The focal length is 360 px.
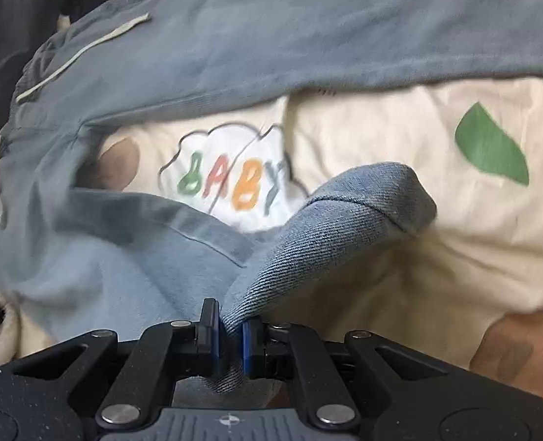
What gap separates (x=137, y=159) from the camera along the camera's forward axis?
0.366m

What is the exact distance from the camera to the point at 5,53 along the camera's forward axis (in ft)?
1.578

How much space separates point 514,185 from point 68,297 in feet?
1.266

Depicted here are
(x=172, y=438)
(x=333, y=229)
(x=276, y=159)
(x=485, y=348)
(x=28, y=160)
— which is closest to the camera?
(x=172, y=438)

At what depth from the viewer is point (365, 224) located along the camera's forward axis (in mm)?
117

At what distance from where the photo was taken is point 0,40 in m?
0.462

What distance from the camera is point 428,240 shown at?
0.234 m

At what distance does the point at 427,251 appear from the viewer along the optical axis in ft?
0.763

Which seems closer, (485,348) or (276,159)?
(485,348)

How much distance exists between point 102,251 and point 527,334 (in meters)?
0.349

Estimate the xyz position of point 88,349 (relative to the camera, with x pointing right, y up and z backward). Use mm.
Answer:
(-42, -30, -72)

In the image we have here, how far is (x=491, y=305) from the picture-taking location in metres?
0.208

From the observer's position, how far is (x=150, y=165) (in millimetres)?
354

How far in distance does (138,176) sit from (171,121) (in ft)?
0.224

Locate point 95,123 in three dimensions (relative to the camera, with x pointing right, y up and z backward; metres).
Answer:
(-0.220, 0.124, -0.403)

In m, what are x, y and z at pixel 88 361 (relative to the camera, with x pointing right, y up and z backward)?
(-0.039, -0.031, -0.067)

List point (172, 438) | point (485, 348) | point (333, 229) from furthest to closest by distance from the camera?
point (485, 348)
point (333, 229)
point (172, 438)

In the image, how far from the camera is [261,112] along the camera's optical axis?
1.063 ft

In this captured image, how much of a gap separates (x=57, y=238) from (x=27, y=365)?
348mm

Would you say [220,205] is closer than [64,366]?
No

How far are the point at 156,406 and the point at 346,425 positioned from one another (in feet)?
0.113

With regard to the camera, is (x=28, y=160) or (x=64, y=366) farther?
(x=28, y=160)
